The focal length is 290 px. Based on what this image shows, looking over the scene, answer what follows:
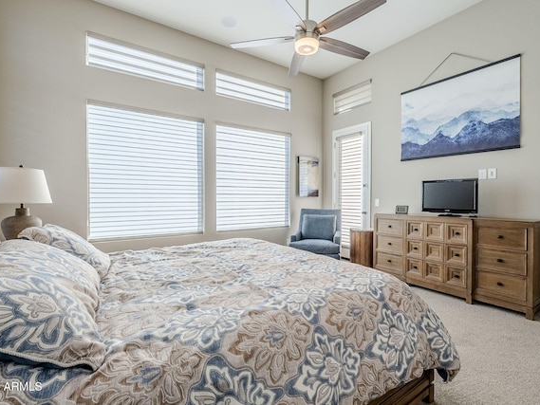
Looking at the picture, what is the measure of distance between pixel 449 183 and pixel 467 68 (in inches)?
56.1

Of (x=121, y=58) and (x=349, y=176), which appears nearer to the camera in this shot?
(x=121, y=58)

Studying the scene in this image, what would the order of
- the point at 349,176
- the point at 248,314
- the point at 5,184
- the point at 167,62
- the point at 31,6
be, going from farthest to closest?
the point at 349,176, the point at 167,62, the point at 31,6, the point at 5,184, the point at 248,314

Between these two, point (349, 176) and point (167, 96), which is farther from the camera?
point (349, 176)

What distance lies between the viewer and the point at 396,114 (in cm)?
422

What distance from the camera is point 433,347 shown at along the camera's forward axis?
55.7 inches

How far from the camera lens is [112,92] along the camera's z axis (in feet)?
11.7

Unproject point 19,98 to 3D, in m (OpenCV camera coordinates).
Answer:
(-2.62, -1.09, 3.07)

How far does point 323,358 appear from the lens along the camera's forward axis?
106 cm

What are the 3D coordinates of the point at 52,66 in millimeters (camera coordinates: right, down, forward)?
(-2394, -1498, 3225)

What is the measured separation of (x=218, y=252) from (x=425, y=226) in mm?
2502

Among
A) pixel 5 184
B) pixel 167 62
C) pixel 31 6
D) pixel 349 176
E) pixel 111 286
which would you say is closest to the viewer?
pixel 111 286

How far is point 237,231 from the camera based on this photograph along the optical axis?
178 inches

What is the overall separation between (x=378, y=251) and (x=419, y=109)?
2045mm

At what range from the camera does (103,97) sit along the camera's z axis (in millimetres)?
3512

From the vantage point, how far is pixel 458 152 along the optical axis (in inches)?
137

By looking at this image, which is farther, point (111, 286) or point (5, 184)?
point (5, 184)

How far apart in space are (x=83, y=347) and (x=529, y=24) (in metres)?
4.48

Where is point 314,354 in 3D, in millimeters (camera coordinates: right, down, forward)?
(165, 560, 1053)

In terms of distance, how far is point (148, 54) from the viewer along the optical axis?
12.5 ft

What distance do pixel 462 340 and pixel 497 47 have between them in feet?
10.4

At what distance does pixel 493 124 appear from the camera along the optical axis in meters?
3.18

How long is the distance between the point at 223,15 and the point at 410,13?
2.33m
